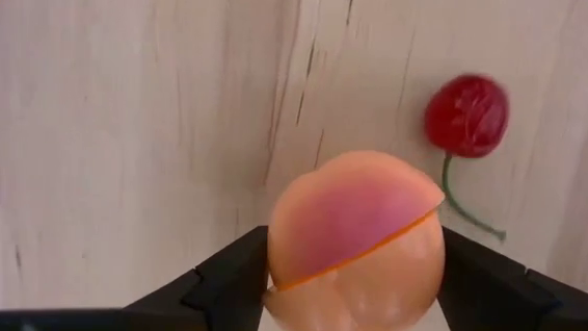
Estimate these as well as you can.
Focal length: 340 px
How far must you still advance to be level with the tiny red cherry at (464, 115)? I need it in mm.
6 millimeters
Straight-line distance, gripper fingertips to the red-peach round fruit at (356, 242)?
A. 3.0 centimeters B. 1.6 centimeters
A
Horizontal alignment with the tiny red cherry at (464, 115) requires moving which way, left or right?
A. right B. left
A
